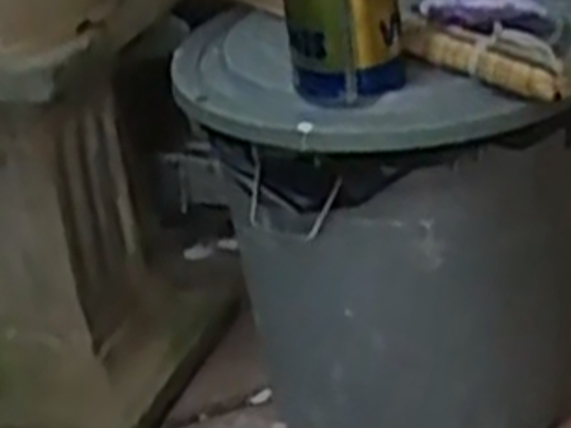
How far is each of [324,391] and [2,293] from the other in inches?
15.51

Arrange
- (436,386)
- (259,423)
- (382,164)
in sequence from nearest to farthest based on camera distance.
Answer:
(382,164) < (436,386) < (259,423)

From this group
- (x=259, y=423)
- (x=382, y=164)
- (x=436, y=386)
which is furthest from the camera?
(x=259, y=423)

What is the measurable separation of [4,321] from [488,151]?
0.599m

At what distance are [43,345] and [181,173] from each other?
395 mm

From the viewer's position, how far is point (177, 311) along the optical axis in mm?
1428

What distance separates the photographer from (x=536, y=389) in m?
1.230

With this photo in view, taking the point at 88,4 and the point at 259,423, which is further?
the point at 259,423

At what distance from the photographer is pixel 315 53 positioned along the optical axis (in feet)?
3.410

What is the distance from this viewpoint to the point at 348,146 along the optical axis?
1.048 meters

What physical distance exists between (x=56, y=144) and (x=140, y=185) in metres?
0.351

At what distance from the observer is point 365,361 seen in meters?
1.162

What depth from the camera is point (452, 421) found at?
1.206 meters

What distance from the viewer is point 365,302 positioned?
1123 mm

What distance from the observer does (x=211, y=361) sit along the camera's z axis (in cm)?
143.8

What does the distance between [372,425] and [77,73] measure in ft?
1.394

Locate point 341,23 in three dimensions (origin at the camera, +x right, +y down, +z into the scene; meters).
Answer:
(0.045, -0.154, 1.044)

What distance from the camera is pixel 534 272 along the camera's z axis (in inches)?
46.56

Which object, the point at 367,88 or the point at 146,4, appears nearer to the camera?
the point at 367,88

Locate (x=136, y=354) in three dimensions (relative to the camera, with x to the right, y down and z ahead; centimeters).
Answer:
(-15.9, 15.0, 138.8)

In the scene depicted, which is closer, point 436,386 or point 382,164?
point 382,164

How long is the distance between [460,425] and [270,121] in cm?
35.3

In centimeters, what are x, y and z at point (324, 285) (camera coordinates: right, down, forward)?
(3.4, 6.2, 112.6)
